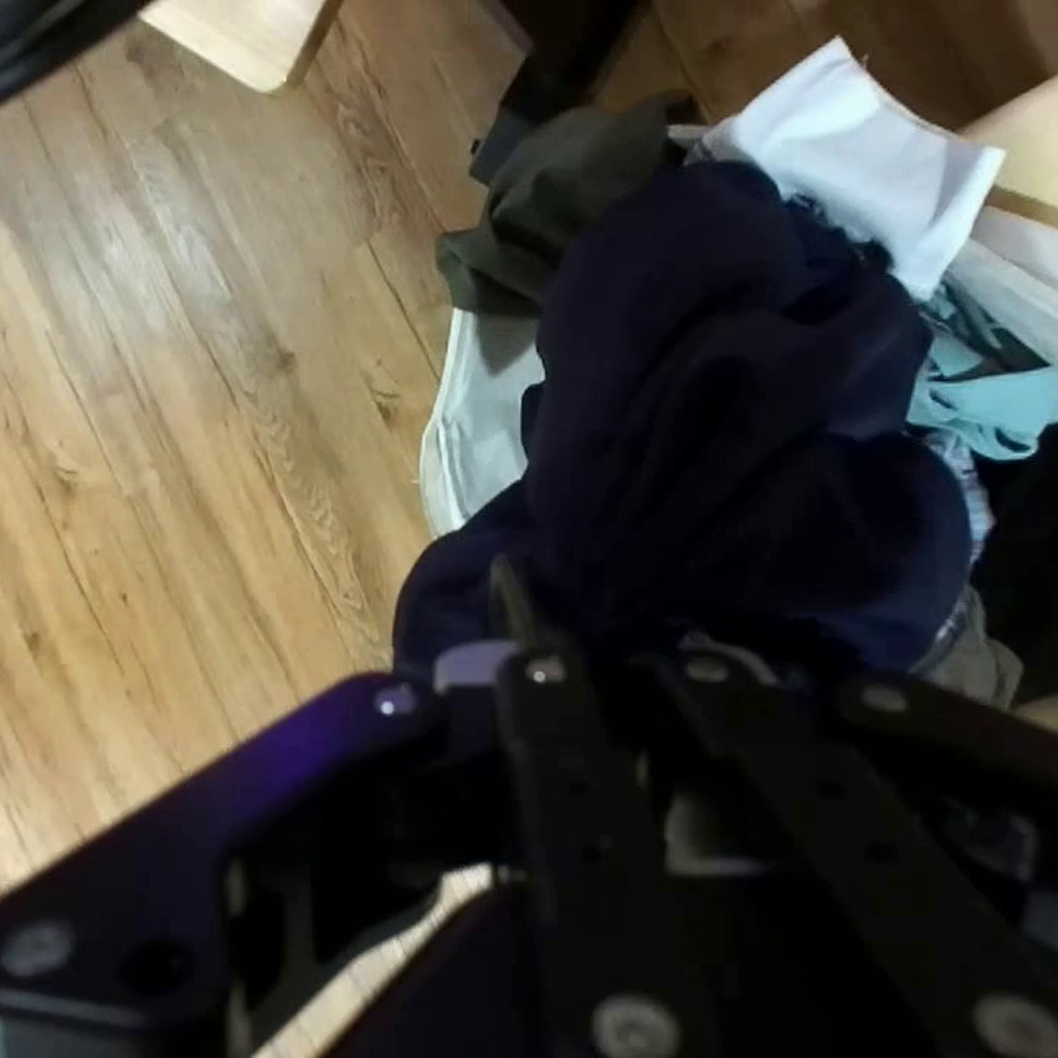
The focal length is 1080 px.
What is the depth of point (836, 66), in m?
0.47
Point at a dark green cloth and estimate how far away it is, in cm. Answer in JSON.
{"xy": [595, 152], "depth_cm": 54.0}
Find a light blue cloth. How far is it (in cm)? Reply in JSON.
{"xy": [988, 394], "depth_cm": 53.8}
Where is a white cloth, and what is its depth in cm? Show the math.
Location: (895, 178)
Opposite edges: (765, 89), (968, 231)
Span in the image = sqrt((968 - 765)^2 + (231 - 89)^2) = 248 px
True span: about 11.0 cm
Depth = focal length * true span / span in the image = 1080 * 11.0 / 248 = 47.9 cm
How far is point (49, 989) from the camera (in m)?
0.08
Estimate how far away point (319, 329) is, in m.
1.43
